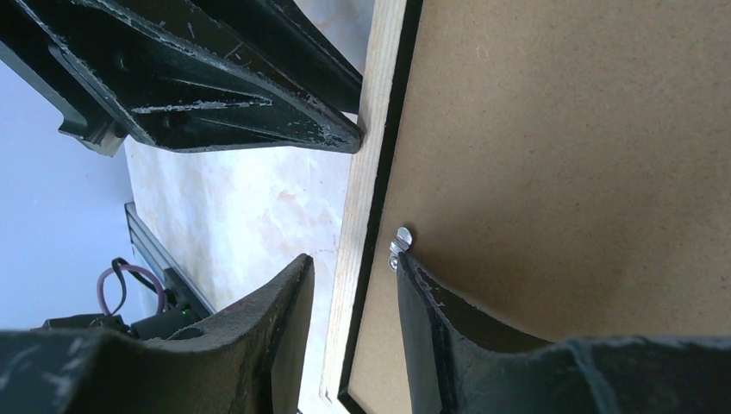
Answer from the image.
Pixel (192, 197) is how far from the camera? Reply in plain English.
From where the picture was taken, pixel (192, 197) is about 14.4in away.
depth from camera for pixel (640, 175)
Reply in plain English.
The distance between the camera and pixel (640, 175) comes out to 3.4in.
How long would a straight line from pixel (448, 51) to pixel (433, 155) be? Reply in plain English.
Between pixel (448, 51) and pixel (433, 155), the distance is 1.3in.
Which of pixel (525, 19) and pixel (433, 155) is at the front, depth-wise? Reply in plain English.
Comparing pixel (525, 19) and pixel (433, 155), the smaller distance from the camera belongs to pixel (525, 19).
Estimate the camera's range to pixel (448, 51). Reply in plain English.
The image puts pixel (448, 51) at a depth of 4.6in.
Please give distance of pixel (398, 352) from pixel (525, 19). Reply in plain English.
Measured in 3D, the distance from pixel (398, 352) to pixel (525, 19) is 5.4in.
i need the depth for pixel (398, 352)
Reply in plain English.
Pixel (398, 352) appears at a camera distance of 6.6in.
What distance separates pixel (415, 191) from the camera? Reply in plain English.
Pixel (415, 191) is at a depth of 5.5in.
